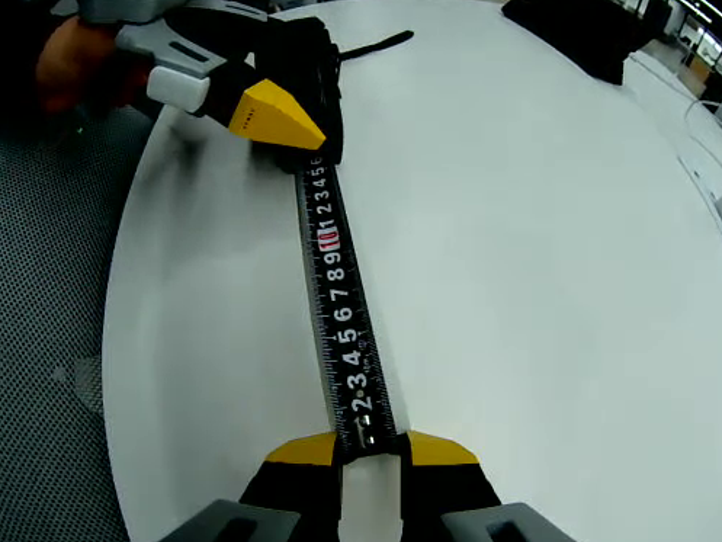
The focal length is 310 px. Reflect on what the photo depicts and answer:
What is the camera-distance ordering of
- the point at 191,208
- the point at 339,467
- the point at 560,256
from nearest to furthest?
the point at 339,467 < the point at 560,256 < the point at 191,208

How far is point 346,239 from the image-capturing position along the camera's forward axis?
14.0 centimetres

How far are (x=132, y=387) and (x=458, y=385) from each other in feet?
0.601

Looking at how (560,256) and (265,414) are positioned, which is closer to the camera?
(265,414)

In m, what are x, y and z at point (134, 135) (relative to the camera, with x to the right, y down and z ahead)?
(-0.236, -0.141, 0.233)

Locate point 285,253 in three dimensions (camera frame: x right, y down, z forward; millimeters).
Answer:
(-41, -10, 166)

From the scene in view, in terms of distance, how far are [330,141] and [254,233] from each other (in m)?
0.069

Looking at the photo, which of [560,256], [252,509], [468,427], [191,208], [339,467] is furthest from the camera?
[191,208]

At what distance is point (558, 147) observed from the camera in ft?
0.626

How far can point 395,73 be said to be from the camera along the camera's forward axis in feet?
0.766

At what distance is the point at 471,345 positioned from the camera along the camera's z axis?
0.457ft

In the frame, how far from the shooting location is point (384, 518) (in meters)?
0.107

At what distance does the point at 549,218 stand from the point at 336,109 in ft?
0.482

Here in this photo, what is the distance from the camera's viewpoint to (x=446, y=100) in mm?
214

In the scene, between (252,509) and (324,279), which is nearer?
(252,509)

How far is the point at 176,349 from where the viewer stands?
14.6 centimetres

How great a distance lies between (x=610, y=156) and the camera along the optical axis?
189mm

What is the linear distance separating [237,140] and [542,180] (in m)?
0.225

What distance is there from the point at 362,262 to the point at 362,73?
18.9 cm

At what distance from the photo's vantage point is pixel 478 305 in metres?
0.147

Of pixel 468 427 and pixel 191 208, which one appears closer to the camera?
pixel 468 427

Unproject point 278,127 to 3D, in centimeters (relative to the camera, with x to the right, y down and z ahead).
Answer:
(-4.2, -7.3, 14.0)

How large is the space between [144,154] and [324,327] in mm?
254
